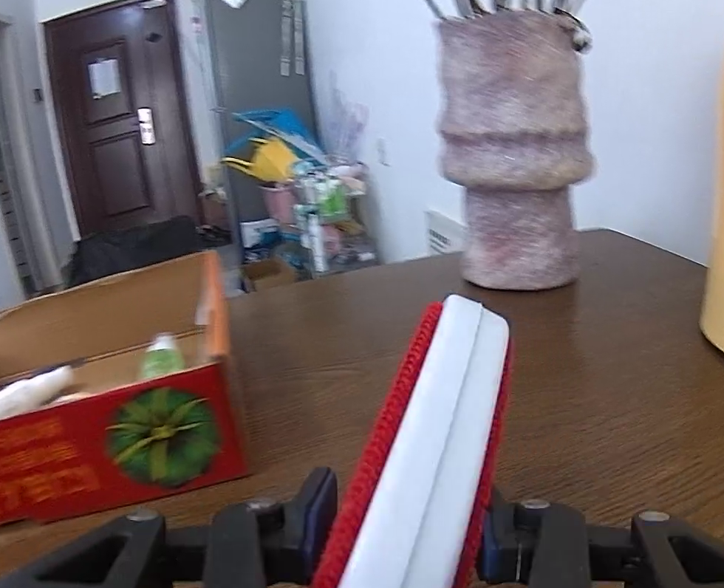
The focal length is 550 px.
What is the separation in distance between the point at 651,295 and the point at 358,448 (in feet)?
1.00

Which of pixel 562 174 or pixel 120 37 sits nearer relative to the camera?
pixel 562 174

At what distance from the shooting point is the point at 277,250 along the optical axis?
267.0 centimetres

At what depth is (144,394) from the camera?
0.812 feet

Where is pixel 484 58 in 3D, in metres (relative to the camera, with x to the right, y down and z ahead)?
(0.093, -0.189, 0.402)

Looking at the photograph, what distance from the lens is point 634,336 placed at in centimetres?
37.1

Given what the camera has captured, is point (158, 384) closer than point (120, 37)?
Yes

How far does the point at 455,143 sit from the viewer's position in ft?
1.49

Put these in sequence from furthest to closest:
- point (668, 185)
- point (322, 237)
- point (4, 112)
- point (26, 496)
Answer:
point (4, 112)
point (322, 237)
point (668, 185)
point (26, 496)

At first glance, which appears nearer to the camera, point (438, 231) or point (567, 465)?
point (567, 465)

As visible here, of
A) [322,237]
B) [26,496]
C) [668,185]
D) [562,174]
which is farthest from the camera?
[322,237]

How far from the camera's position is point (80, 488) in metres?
0.25

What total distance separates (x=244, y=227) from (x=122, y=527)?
2947 mm

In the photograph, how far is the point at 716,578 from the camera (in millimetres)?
63

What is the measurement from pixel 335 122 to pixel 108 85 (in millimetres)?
2728

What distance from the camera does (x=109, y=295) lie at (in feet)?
1.45

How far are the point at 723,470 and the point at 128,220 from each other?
4.81 m

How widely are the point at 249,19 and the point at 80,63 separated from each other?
220.6 cm

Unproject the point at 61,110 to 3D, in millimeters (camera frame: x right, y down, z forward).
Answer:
(-2537, -1599, 3974)

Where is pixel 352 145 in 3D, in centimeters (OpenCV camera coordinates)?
(-4.2, -60.6, 218.6)

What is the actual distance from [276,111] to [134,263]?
3.960 ft

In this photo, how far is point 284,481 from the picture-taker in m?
0.27

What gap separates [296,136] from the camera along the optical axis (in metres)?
2.32
